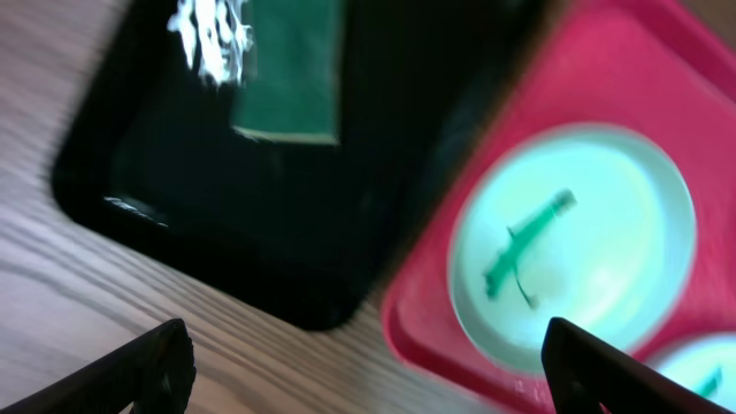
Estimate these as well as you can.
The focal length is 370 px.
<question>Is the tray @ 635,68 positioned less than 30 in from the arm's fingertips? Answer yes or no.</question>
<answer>Yes.</answer>
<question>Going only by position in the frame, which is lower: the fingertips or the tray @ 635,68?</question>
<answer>The fingertips.</answer>
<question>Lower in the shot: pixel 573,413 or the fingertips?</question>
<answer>Pixel 573,413.</answer>
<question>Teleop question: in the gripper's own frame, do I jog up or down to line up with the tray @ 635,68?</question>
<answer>Up.</answer>
